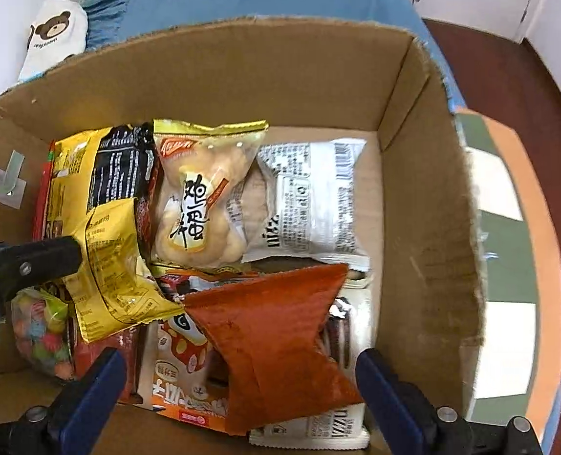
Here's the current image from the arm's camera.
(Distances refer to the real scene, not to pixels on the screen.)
From the spot at [203, 382] to the spot at [109, 239] it is 4 inches.
Looking at the spot at [109, 239] and the spot at [411, 415], the one further back is the spot at [109, 239].
The estimated depth of the spot at [335, 268] from the camera is 6 inches.
Looking through the camera, the spot at [276, 277] is about 6 inches away.
